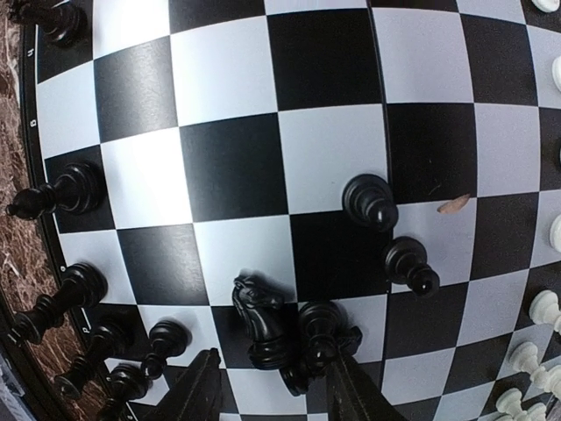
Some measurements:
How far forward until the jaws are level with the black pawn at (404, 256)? 0.8cm.
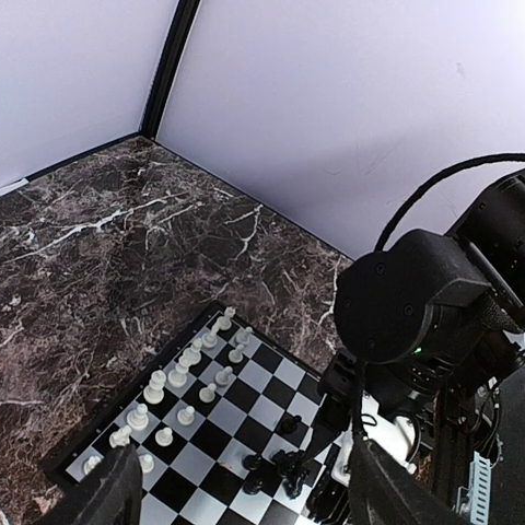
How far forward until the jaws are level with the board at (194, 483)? 12.4cm.
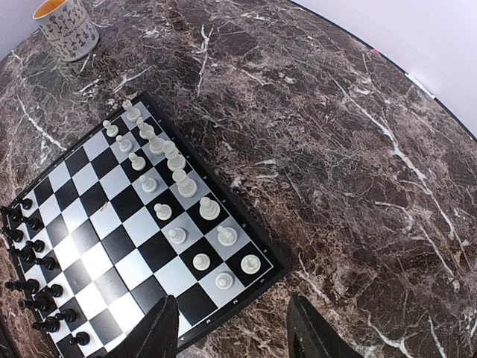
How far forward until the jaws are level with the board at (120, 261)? 11.3cm.
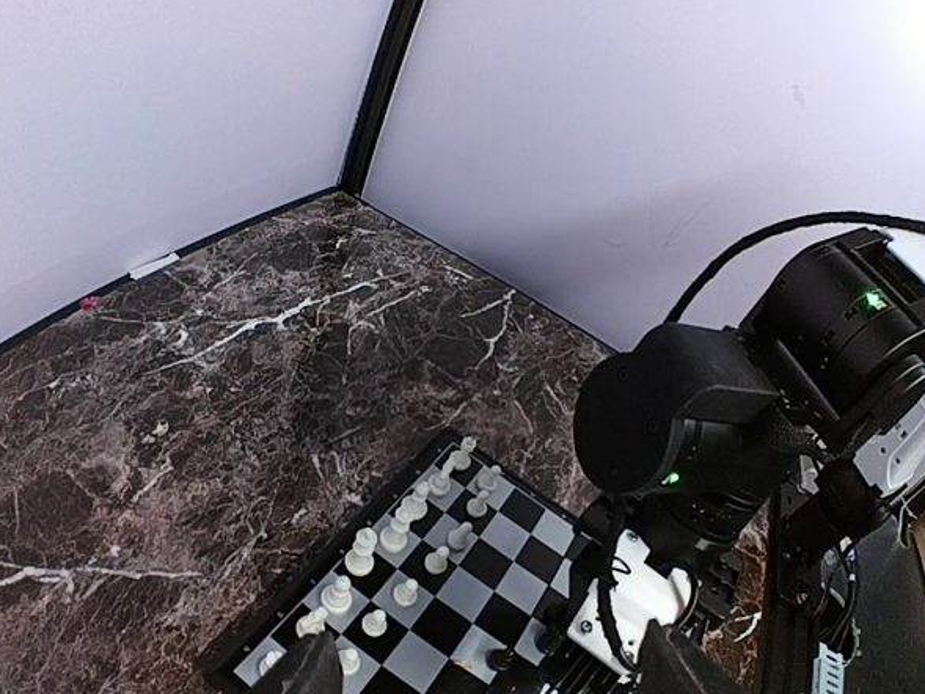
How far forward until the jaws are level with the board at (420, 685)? 12.7cm.
